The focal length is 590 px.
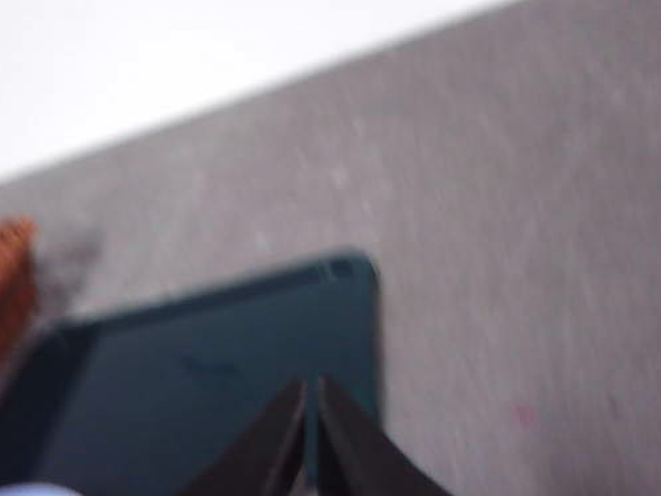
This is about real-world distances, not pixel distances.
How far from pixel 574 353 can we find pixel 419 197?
17.5cm

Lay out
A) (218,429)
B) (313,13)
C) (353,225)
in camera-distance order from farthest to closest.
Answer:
(313,13), (353,225), (218,429)

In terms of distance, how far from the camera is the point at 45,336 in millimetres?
443

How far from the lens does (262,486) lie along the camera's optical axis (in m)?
0.08

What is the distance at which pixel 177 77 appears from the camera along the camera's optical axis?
2.398 ft

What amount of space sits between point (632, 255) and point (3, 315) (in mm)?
428

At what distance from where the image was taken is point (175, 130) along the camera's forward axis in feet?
2.39

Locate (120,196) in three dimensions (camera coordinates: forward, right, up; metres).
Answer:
(0.622, -0.221, 0.054)

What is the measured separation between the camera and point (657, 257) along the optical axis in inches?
12.12

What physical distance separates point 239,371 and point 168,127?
483mm

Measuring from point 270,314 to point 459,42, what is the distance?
0.40 m

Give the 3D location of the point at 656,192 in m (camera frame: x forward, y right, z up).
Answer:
(0.346, 0.184, 0.031)

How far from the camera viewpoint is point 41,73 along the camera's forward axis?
73.1cm

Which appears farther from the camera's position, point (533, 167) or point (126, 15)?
point (126, 15)

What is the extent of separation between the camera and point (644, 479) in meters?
0.23

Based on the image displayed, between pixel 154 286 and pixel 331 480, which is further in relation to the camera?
pixel 154 286

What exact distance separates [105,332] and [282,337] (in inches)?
5.85

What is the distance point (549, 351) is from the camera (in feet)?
0.94

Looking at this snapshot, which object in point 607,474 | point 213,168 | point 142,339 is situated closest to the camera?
point 607,474

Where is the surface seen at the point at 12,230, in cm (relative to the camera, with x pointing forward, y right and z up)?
(46.8, -25.3, 1.4)

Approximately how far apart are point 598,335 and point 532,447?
0.07m

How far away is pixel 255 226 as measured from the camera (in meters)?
0.47

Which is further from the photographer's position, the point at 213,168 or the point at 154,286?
the point at 213,168
